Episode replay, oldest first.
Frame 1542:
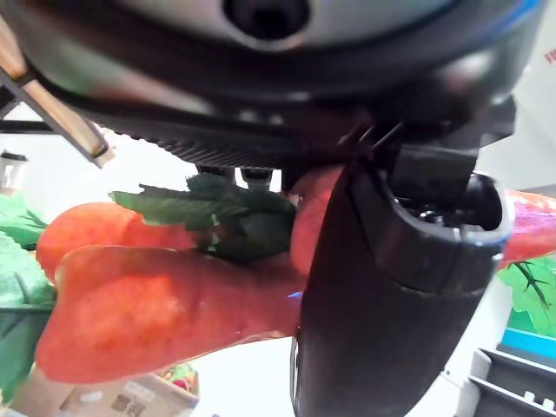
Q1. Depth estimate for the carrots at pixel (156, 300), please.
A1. about 6.9 cm

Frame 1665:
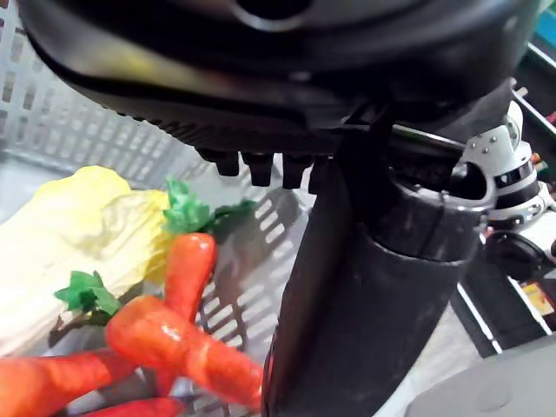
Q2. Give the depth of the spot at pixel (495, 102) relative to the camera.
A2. about 13.2 cm

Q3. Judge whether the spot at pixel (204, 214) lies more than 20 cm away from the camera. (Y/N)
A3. Y

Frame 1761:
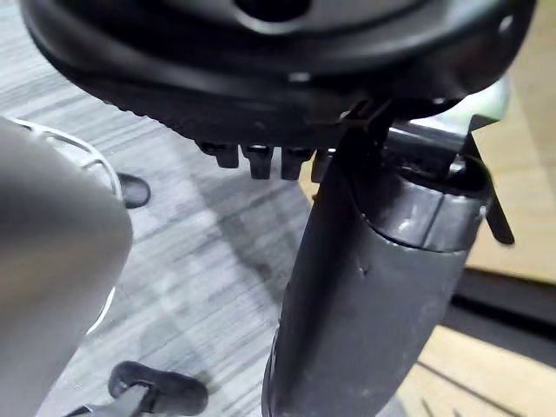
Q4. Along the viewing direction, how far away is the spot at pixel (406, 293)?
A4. about 4.7 cm

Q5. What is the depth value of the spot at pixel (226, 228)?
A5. about 59.0 cm

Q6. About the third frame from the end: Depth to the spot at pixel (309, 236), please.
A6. about 7.0 cm

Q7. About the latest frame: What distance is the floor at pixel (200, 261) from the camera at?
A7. about 57.7 cm

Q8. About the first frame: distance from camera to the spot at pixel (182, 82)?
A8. about 4.8 cm

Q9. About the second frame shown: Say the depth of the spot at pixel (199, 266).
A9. about 22.0 cm

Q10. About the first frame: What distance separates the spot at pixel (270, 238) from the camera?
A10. about 8.3 cm

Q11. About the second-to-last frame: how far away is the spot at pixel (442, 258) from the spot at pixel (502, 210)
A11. about 28.7 cm

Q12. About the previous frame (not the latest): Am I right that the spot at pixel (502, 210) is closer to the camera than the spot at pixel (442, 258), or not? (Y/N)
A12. N

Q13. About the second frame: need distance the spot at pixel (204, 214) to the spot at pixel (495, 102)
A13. about 21.7 cm

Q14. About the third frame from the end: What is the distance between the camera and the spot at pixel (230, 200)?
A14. about 8.5 cm

